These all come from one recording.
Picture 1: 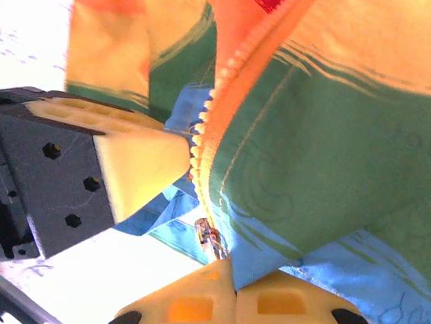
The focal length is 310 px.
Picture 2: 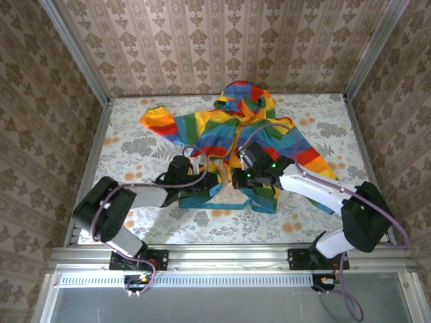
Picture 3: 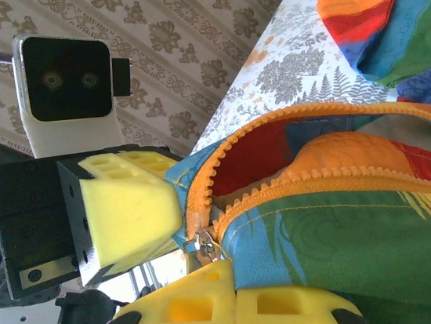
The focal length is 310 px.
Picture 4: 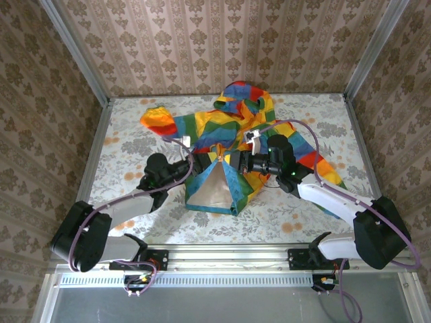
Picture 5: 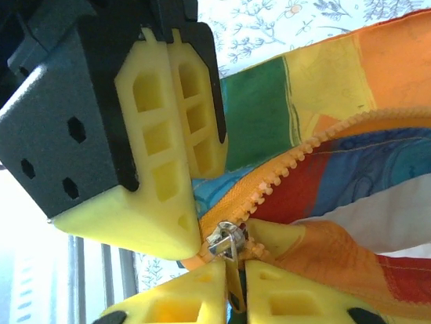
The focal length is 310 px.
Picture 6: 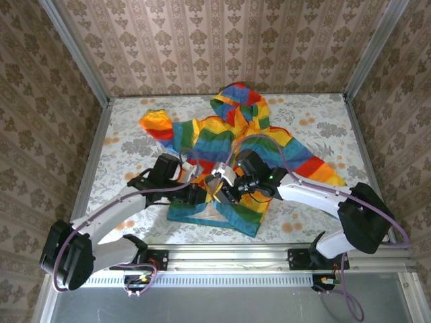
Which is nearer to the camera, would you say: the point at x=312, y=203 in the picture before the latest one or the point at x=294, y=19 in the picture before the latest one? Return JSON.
{"result": "point at x=312, y=203 in the picture before the latest one"}
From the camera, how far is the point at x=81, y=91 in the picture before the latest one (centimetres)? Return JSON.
{"result_cm": 6.6}
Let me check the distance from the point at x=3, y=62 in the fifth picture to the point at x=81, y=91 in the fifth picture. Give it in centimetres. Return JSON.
{"result_cm": 4.5}
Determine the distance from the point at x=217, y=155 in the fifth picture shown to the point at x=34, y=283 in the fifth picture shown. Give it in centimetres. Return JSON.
{"result_cm": 27.5}
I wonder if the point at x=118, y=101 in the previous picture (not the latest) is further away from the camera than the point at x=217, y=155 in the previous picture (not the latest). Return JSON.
{"result": false}
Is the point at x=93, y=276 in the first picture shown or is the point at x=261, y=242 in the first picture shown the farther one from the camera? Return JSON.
{"result": "point at x=93, y=276 in the first picture shown"}
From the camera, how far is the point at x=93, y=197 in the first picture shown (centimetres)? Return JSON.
{"result_cm": 11.6}
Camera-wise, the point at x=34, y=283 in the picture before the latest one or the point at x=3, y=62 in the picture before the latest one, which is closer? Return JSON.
{"result": "point at x=3, y=62 in the picture before the latest one"}
